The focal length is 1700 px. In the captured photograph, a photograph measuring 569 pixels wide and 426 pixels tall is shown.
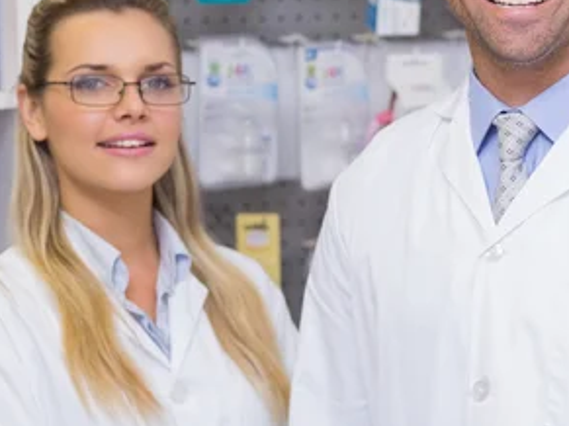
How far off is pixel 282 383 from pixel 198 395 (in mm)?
157

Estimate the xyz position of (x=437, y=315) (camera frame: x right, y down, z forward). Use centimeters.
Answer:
(19, 13, 212)

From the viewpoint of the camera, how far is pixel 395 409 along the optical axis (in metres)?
2.18

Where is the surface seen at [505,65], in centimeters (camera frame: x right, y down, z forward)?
(27, -18, 205)

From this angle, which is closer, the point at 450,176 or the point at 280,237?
the point at 450,176

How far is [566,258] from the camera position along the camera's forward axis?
2038 millimetres

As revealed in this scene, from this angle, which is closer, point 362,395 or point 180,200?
point 362,395

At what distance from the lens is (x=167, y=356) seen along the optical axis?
99.8 inches

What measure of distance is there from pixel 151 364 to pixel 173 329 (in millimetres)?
66

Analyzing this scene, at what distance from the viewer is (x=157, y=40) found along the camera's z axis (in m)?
2.59

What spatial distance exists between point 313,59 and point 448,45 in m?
0.34

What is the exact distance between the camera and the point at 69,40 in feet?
8.45

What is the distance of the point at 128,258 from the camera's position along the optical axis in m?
2.63

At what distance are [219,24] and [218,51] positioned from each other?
19 cm

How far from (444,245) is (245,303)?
60 cm

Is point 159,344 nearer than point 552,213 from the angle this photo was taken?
No

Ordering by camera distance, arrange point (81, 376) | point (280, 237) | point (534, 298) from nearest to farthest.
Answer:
point (534, 298), point (81, 376), point (280, 237)

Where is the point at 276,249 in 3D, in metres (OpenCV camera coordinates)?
(-0.02, 0.07, 3.45)

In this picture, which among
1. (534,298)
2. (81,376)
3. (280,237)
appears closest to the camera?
(534,298)

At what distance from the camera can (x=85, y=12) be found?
258 cm

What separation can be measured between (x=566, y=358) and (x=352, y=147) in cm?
149

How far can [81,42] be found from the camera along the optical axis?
2563 mm

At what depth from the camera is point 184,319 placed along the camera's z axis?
2.57 meters
